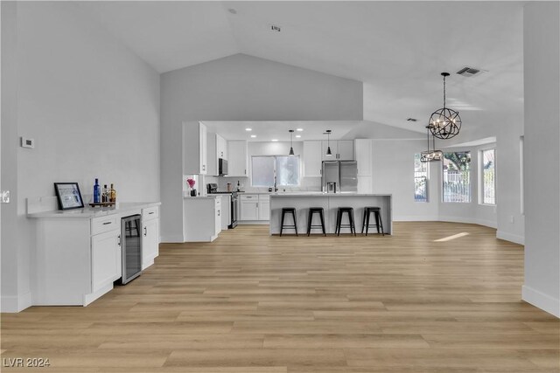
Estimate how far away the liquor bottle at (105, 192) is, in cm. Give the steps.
Endpoints: (105, 184), (104, 202)
Physical span ≈ 22.7 cm
Span in the image = √((105 - 104)² + (202 - 184)²) = 18 px
Focal length ≈ 330 px
Depth = focal length × physical span / span in the image = 330 × 22.7 / 18 = 416.2 cm
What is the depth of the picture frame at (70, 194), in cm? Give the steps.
Endpoints: (54, 183), (83, 207)
Physical span ≈ 40.8 cm
Span in the image = √((83 - 54)² + (207 - 183)²) = 38 px
Depth = focal length × physical span / span in the image = 330 × 40.8 / 38 = 354.3 cm
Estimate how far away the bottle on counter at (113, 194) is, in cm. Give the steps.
Endpoints: (113, 183), (112, 202)
Physical span ≈ 23.5 cm
Span in the image = √((113 - 112)² + (202 - 183)²) = 19 px
Depth = focal length × physical span / span in the image = 330 × 23.5 / 19 = 408.2 cm
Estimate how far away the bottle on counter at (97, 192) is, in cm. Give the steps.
Endpoints: (96, 178), (97, 203)
Physical span ≈ 30.1 cm
Span in the image = √((97 - 96)² + (203 - 178)²) = 25 px
Depth = focal length × physical span / span in the image = 330 × 30.1 / 25 = 397.3 cm
